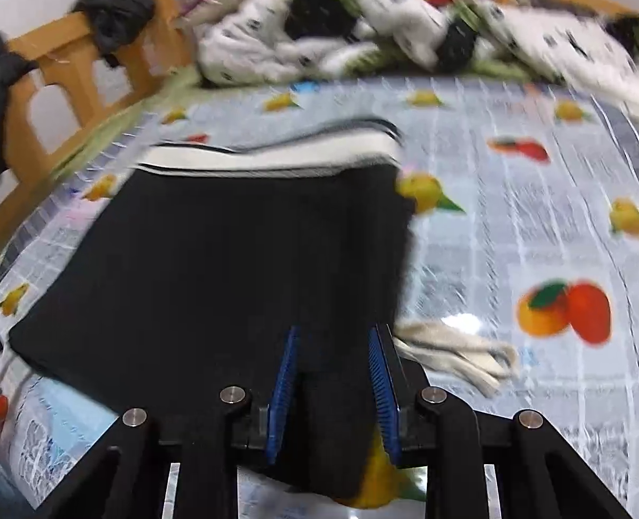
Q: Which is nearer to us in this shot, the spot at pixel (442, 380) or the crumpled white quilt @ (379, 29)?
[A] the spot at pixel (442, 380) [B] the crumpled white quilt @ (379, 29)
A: [A]
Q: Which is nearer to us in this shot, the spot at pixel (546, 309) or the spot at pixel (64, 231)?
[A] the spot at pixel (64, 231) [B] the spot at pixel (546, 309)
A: [B]
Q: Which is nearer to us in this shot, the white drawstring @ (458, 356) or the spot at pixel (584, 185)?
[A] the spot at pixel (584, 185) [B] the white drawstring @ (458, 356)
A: [B]
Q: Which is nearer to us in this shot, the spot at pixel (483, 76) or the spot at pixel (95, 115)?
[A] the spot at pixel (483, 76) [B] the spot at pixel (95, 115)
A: [A]
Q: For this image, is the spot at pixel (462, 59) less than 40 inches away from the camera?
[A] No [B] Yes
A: [B]
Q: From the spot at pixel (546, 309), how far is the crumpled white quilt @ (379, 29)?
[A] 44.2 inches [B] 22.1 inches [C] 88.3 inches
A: [B]
